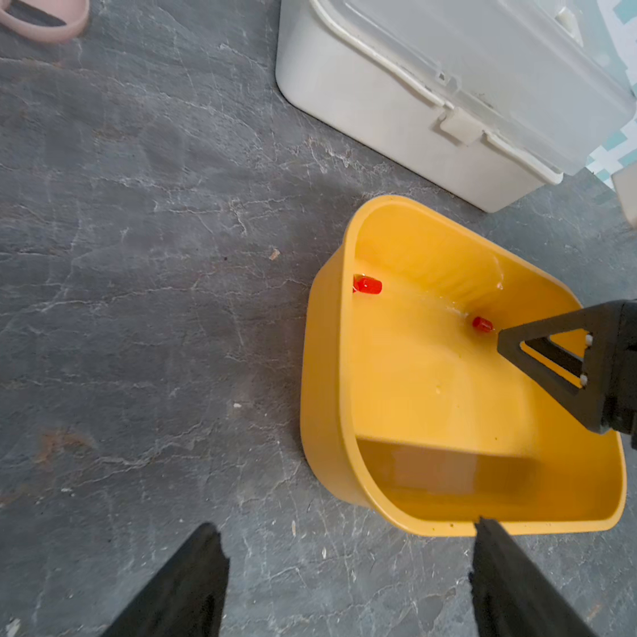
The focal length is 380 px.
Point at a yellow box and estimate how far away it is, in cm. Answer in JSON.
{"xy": [436, 438], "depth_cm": 26.3}
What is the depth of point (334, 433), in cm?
16.3
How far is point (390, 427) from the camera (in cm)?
24.4
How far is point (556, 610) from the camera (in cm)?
6.6
